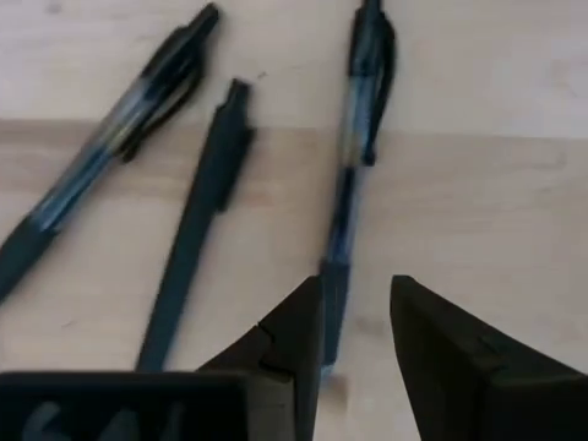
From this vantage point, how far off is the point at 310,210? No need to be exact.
124 mm.
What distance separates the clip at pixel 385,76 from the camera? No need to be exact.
111 mm.
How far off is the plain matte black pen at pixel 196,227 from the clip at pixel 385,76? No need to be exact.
71 mm.
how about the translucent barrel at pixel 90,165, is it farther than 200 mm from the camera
No.
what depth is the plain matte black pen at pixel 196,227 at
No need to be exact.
123 mm.
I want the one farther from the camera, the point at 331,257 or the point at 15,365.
The point at 15,365.
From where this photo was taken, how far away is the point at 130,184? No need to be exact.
126 mm.
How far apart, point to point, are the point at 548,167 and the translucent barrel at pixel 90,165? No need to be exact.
140 mm.
